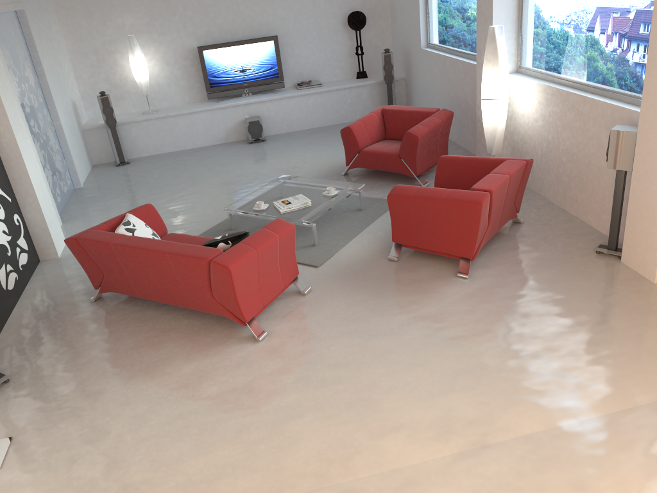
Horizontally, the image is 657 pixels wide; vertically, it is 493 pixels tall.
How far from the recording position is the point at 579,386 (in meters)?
3.56

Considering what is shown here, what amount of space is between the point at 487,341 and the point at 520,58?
3.75 m

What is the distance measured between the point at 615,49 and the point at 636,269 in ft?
6.20

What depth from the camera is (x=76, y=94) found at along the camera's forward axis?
9295mm

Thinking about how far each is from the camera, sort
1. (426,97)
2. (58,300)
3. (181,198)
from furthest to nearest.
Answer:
(426,97) > (181,198) > (58,300)

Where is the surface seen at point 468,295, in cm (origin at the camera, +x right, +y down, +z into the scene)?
(114, 40, 464)

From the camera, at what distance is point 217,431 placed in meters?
3.57

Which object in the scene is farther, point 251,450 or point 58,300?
point 58,300

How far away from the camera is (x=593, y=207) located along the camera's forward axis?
17.7ft

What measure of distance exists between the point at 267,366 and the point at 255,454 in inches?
32.7

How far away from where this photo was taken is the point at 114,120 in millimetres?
8986

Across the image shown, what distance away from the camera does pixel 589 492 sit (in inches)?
114

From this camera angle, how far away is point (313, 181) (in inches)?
262

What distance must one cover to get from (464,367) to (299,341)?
124 centimetres

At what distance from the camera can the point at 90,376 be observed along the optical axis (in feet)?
13.9

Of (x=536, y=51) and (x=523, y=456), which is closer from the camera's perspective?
(x=523, y=456)

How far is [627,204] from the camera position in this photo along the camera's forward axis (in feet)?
16.2

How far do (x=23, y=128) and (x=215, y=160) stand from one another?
3.33 meters

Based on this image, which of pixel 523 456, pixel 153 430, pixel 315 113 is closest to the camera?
pixel 523 456

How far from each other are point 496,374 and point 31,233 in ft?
16.3

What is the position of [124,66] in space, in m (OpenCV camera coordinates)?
(-3.42, -3.02, 9.54)

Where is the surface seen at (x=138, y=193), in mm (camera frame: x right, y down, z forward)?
(-2648, -737, 7920)

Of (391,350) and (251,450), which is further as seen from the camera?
(391,350)
